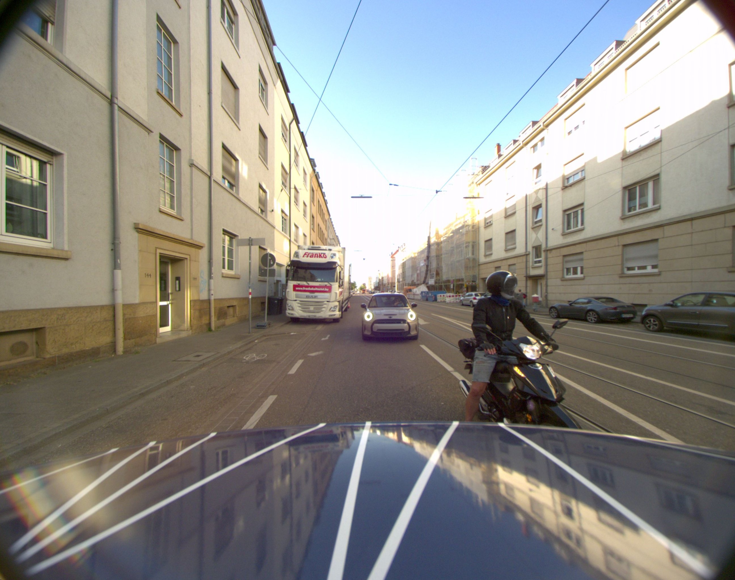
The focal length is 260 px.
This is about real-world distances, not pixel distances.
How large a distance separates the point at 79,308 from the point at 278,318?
936cm

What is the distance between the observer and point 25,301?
4098 millimetres

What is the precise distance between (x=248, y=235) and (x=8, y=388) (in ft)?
31.1

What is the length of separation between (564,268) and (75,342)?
942 inches

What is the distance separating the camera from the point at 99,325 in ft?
17.2

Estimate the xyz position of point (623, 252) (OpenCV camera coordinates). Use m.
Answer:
(14.18, -2.26, 14.37)

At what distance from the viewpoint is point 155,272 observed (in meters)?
6.68

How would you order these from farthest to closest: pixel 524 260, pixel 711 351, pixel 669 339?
pixel 524 260 → pixel 669 339 → pixel 711 351

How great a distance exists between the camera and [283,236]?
1818 centimetres

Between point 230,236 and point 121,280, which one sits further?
point 230,236

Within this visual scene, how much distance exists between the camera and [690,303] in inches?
339

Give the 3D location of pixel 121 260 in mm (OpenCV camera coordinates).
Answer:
(-5543, -715, 5773)

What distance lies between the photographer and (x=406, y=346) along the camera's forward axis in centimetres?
758

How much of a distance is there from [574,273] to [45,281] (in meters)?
23.9

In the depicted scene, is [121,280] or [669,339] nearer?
[121,280]

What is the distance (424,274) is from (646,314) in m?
40.3

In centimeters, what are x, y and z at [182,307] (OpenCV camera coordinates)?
(-567, 43, 783)

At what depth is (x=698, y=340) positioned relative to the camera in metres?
8.52

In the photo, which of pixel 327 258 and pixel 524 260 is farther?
pixel 524 260

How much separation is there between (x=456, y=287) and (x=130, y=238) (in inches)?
1468

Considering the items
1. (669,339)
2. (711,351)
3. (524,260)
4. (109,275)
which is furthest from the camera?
(524,260)

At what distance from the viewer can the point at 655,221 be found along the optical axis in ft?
41.9

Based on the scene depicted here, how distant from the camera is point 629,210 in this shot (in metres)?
14.4
